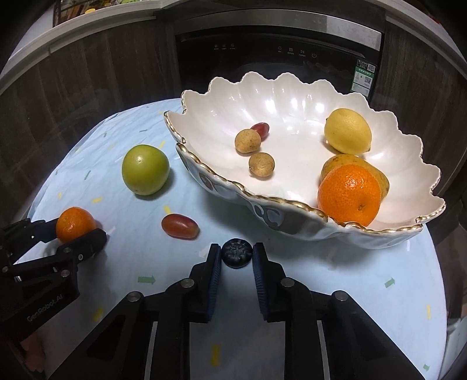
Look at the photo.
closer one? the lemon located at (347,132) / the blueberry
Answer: blueberry
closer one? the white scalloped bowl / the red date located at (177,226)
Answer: red date
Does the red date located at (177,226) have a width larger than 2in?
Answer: No.
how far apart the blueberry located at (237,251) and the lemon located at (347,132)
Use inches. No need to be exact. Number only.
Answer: 7
